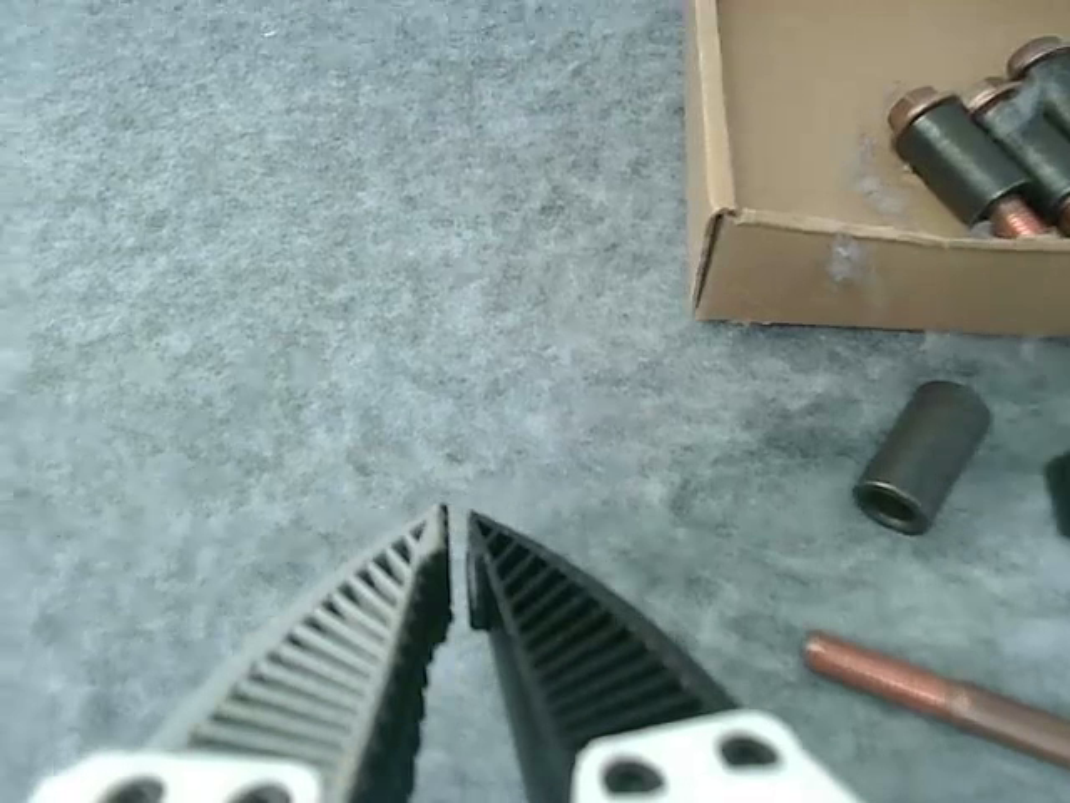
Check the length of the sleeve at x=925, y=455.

3.7 cm

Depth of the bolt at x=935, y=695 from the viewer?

14.7 cm

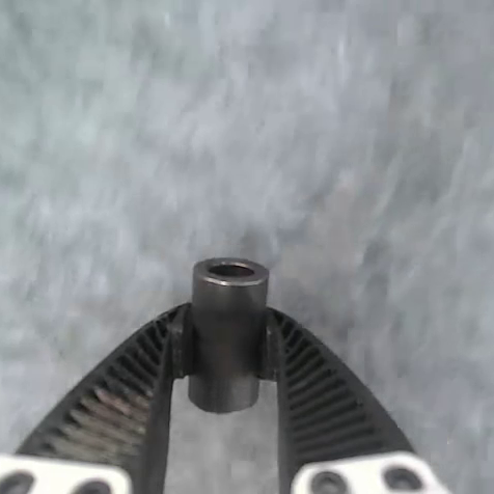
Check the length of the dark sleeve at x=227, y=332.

3.8 cm

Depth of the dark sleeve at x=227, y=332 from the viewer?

10.8 cm

